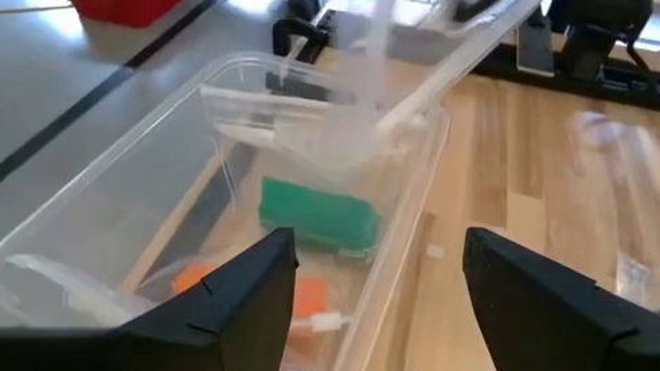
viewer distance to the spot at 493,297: 8.6 cm
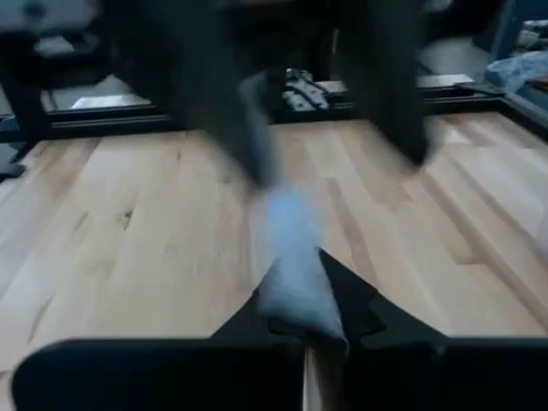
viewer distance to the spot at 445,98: 60.9 cm
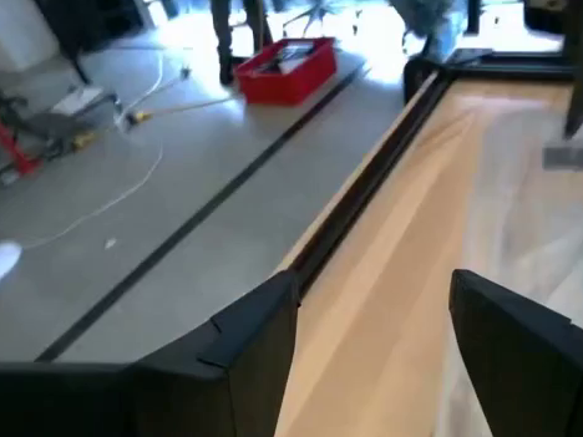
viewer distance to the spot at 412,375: 27.6 cm
